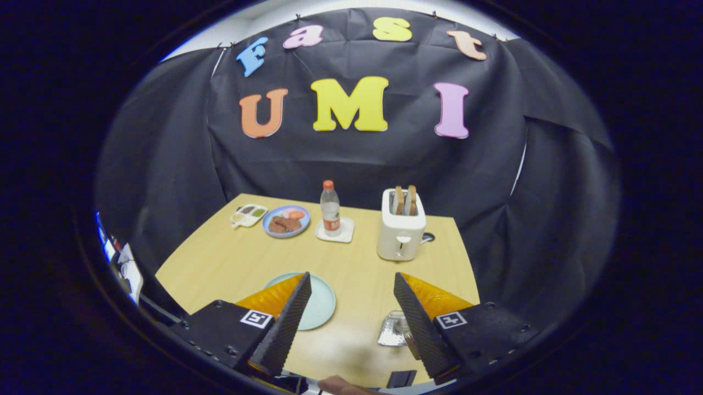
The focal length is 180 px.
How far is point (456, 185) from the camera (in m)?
0.72
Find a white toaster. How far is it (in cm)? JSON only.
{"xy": [401, 226], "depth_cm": 43.8}
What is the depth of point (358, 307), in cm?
36.2
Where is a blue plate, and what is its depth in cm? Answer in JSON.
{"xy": [282, 212], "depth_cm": 70.0}
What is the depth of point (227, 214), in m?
0.69
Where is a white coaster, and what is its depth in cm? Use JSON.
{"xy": [342, 237], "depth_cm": 59.6}
